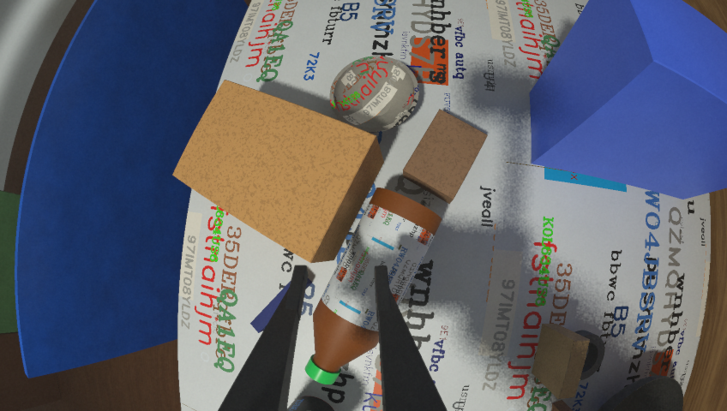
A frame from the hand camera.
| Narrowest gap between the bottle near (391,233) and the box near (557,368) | 142 mm |
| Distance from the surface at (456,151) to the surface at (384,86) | 108 mm |
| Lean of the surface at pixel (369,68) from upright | 38° |
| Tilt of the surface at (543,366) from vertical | 0° |
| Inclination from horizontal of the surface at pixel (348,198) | 89° |
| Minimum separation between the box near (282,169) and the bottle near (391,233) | 11 mm |
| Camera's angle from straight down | 12° |
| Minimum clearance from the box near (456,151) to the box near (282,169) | 24 mm |
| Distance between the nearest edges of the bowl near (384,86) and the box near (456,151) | 20 mm |
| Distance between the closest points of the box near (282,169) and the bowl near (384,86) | 11 mm |
